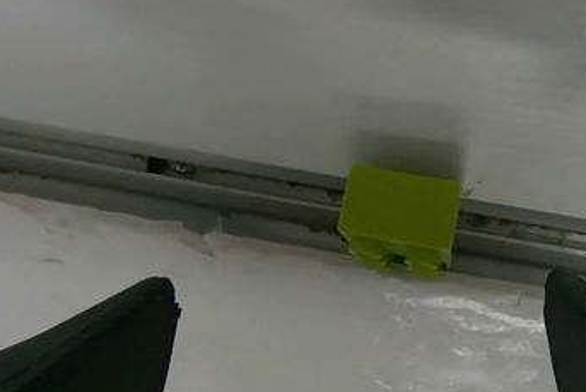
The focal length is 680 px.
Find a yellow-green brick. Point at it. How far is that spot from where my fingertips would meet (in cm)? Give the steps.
Where the fingertips would meet: at (358, 287), depth ~ 14.9 cm
Yellow-green brick: at (400, 216), depth ~ 18.5 cm
Ahead = object depth - fingertip depth = 18.5 - 14.9 = 3.6 cm
Right of the fingertips ~ 1.0 cm
Down from the fingertips ~ -1.5 cm
Straight-line distance = sqrt(ahead**2 + right**2 + down**2) = sqrt(3.6**2 + 1.0**2 + (-1.5)**2) = 4.0 cm
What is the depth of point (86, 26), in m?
0.188
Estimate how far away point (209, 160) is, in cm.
21.5
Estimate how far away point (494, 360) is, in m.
0.245
